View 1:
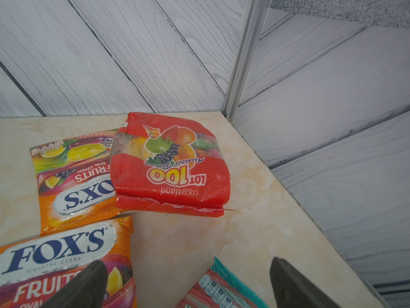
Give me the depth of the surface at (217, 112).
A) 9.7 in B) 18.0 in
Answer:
B
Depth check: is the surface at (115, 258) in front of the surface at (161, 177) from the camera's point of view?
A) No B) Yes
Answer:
B
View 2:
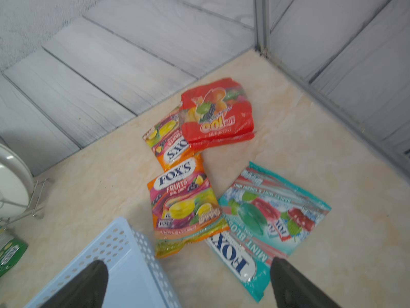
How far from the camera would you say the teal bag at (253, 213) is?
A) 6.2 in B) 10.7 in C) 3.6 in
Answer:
B
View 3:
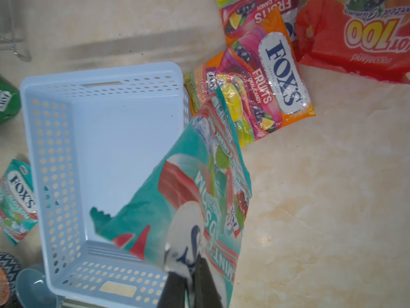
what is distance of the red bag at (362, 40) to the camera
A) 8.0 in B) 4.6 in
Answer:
A
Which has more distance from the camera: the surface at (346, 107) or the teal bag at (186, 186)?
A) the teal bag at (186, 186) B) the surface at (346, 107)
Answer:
B
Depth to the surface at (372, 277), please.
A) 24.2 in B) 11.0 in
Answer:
B
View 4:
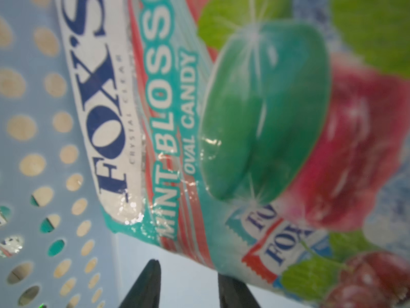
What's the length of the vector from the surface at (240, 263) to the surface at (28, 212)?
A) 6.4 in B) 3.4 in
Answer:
B
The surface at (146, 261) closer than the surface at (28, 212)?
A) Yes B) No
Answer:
B
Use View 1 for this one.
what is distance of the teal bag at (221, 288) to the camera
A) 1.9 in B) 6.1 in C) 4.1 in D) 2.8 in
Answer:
B
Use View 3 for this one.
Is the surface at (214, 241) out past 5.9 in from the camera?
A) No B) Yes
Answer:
A
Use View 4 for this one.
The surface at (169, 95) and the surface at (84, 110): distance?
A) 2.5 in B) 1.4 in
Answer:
B
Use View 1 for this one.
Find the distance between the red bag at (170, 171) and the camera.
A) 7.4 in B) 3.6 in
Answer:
A
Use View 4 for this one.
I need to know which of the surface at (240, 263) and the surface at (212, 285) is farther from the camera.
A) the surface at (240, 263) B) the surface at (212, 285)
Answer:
B
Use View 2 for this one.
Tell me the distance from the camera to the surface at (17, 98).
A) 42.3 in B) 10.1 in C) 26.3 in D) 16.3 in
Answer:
D
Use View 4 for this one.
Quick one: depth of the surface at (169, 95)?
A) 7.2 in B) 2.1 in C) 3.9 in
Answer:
B
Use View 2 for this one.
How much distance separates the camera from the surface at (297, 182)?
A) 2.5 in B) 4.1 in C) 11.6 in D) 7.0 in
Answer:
C
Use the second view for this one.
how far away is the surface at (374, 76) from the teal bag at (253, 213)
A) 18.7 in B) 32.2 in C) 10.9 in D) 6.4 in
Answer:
C
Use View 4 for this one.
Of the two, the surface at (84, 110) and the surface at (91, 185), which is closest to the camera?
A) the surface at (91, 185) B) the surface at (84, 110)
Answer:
B
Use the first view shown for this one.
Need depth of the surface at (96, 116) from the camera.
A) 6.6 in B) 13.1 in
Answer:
B
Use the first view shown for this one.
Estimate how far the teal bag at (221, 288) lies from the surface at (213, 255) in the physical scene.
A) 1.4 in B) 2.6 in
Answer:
A
